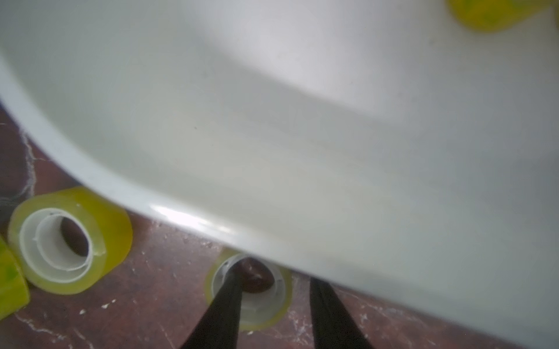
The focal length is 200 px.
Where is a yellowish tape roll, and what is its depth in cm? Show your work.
Position in the image: (61, 272)
Endpoints: (50, 193), (94, 282)
Apparent size = √((94 − 50)² + (282 − 193)²) = 99 px
Physical size ≈ 4.5 cm
Depth = focal length × physical size / apparent size = 200 × 4.5 / 99 = 9.1 cm
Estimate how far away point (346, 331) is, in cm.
6.1
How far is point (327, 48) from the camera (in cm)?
9.1
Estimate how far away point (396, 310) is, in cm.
11.4
